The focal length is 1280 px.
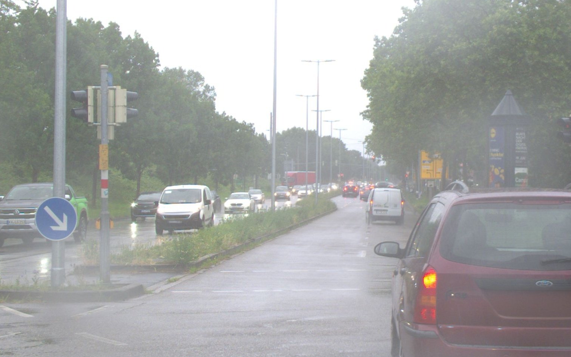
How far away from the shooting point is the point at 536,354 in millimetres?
7226

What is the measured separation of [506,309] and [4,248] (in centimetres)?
1124

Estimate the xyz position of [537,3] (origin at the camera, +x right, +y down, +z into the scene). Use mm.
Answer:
(11302, -7793, 57479)

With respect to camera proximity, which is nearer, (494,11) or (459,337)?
(459,337)

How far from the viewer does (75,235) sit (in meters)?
17.5

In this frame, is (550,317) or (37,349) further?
(37,349)

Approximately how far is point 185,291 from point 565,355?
11.6m

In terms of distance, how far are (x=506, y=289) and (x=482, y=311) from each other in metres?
0.19

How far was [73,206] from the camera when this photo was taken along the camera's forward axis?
17466 mm

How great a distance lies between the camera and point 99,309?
17309 millimetres

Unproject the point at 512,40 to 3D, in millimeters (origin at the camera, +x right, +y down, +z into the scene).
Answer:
(9539, -5765, 53848)

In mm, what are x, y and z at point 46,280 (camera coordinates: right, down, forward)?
(-3239, 1366, 17293)

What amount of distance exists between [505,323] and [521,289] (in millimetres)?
214

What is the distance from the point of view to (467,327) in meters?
7.30

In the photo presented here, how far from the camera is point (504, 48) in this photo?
5406cm

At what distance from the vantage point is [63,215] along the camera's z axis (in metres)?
17.5

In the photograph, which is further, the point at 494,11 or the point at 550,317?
the point at 494,11

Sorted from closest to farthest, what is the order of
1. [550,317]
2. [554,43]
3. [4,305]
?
1. [550,317]
2. [4,305]
3. [554,43]

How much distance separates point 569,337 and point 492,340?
43cm

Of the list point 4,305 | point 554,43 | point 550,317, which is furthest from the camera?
point 554,43

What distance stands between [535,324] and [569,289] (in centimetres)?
28

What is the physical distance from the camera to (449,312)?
7362 millimetres

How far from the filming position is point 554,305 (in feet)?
23.6
